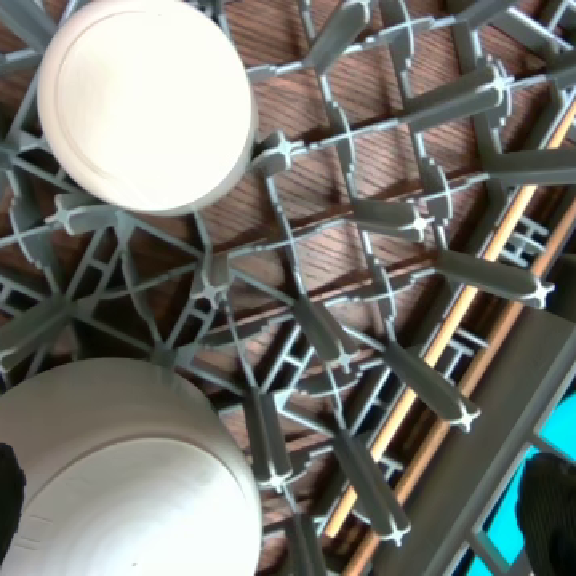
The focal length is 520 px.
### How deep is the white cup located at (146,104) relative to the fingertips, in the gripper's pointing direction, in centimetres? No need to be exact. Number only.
7

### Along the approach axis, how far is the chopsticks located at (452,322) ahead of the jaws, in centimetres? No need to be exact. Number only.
15

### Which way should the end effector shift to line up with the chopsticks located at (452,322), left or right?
right

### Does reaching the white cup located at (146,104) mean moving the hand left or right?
left

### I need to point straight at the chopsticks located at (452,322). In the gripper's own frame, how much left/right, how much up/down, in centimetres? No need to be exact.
9 right / 6 down

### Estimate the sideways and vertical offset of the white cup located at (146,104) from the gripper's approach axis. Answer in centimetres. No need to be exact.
3 left / 6 up

